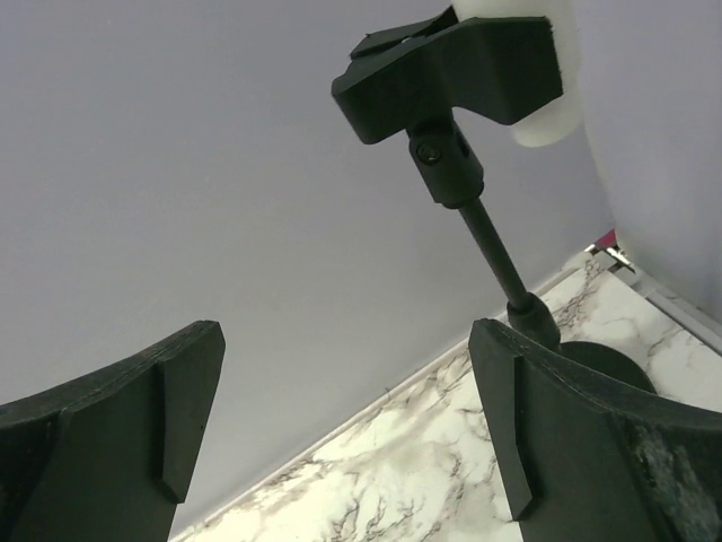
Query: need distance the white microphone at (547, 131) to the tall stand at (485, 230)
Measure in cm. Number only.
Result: 6.9
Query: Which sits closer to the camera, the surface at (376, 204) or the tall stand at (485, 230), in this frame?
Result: tall stand at (485, 230)
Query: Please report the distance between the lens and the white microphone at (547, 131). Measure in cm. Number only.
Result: 15.1
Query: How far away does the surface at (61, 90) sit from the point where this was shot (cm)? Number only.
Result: 24.5
